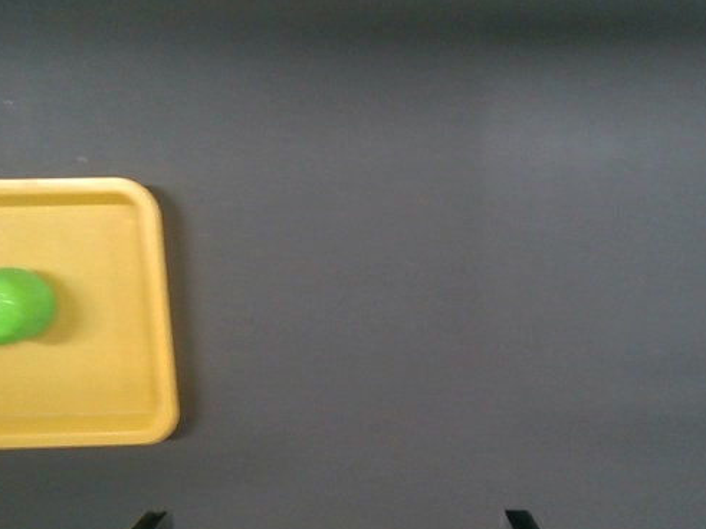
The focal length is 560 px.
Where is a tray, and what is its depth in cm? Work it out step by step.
Position in the image: (89, 383)
Opposite edges: (34, 181), (39, 446)
Span in the image = √((39 - 34)² + (446 - 181)²) = 265 px
Actual span ≈ 26.6 cm
Depth = focal length × actual span / span in the image = 560 × 26.6 / 265 = 56.2 cm
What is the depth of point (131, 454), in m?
0.599
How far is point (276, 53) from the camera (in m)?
0.528
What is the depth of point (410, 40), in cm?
53.1
